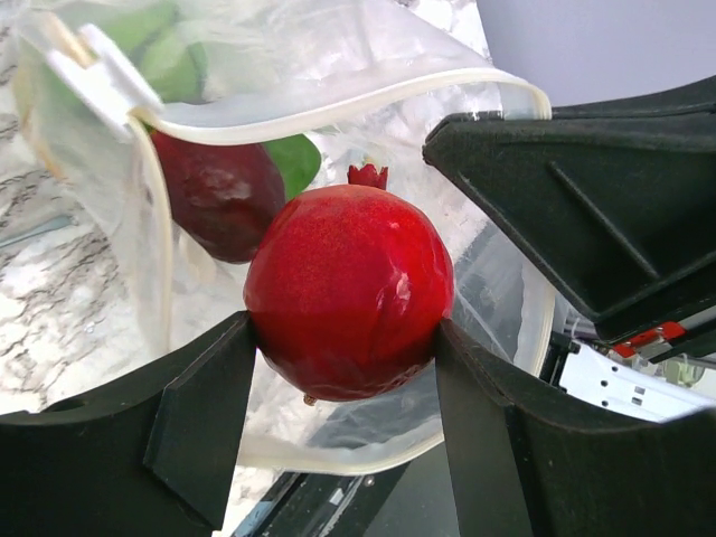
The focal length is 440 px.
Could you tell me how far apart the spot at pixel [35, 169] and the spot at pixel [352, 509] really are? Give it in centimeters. 42.1 centimetres.
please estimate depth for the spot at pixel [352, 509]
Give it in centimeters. 46.7 centimetres.
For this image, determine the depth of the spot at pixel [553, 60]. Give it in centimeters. 53.8 centimetres.
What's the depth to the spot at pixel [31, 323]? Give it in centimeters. 26.0 centimetres.
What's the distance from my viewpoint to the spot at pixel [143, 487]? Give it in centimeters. 7.3 centimetres.
